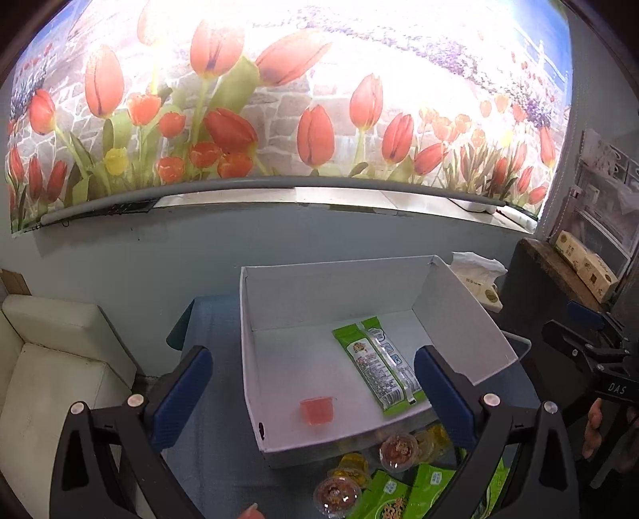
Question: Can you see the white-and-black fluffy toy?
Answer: no

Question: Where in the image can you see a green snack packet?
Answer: (380, 367)

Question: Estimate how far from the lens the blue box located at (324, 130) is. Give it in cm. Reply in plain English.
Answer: I don't see the blue box anywhere in the frame.

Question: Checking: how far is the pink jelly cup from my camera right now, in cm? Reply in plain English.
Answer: Looking through the camera, the pink jelly cup is about 26.2 centimeters away.

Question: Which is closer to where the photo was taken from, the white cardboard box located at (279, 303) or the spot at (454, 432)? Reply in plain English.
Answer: Of the white cardboard box located at (279, 303) and the spot at (454, 432), the one in front from the camera's view is the spot at (454, 432).

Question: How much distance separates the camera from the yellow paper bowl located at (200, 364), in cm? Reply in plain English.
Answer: I can't find the yellow paper bowl in this picture.

